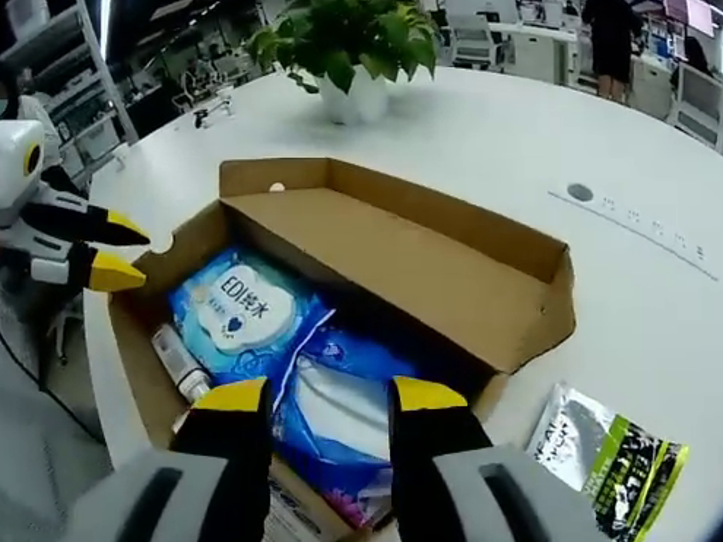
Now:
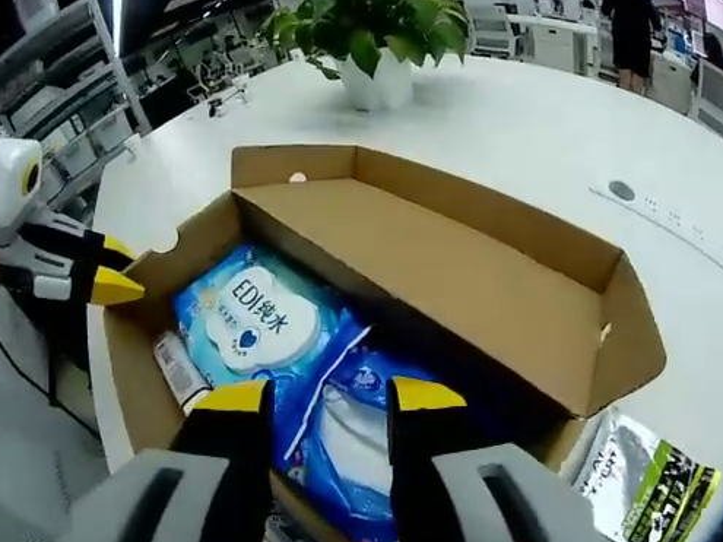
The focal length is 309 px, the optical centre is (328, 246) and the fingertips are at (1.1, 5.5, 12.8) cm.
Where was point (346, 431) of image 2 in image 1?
[317, 395]
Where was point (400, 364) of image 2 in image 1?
[360, 338]
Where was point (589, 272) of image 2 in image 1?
[537, 265]
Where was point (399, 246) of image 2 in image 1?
[361, 244]
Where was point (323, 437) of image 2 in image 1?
[298, 399]
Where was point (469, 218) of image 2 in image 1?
[430, 221]
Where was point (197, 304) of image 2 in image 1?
[190, 299]
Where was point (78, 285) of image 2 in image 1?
[75, 269]
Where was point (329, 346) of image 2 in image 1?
[302, 325]
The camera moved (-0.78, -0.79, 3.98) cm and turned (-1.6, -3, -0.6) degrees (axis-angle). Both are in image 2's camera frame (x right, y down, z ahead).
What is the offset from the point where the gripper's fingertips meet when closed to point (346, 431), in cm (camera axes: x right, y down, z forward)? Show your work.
Same point in image 1: (317, 395)
Lens distortion: too large to triangulate
Depth by eye ~ 13.8 cm
Right of the camera ~ 1.0 cm
Down from the camera ~ 9.6 cm
From the fingertips = (right, down, depth) - fingertips = (1.0, 9.6, 13.8) - (1.1, 5.5, 12.8) = (-0.1, 4.1, 1.0) cm
Between the fingers? no
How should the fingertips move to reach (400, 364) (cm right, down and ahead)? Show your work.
Same point in image 1: (360, 338)
Lens distortion: too large to triangulate
Depth by eye ~ 15.2 cm
Right of the camera ~ 3.9 cm
Down from the camera ~ 6.3 cm
From the fingertips = (right, down, depth) - fingertips = (3.9, 6.3, 15.2) - (1.1, 5.5, 12.8) = (2.8, 0.8, 2.4) cm
Between the fingers? no
